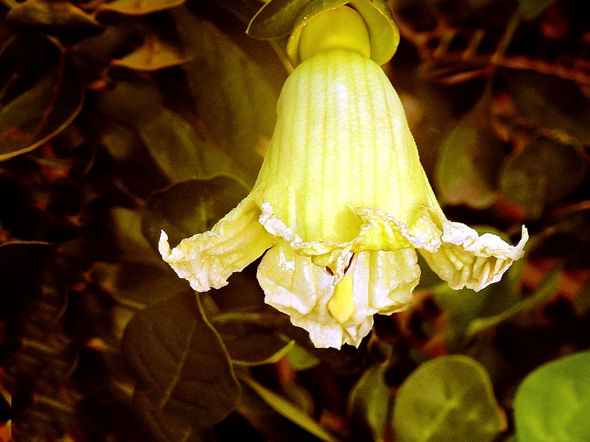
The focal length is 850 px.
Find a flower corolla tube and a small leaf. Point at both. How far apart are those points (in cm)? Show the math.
Flower corolla tube: at (341, 209), depth ≈ 14.4 cm
Small leaf: at (181, 361), depth ≈ 17.4 cm
Offset in the image plane ≈ 4.7 cm
Depth offset = 17.4 - 14.4 = 3.0 cm
Straight-line distance = sqrt(offset in the image plane^2 + depth offset^2) = sqrt(4.7^2 + 3.0^2) = 5.6 cm
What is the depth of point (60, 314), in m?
0.182
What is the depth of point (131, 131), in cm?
18.4
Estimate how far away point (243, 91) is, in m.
0.179
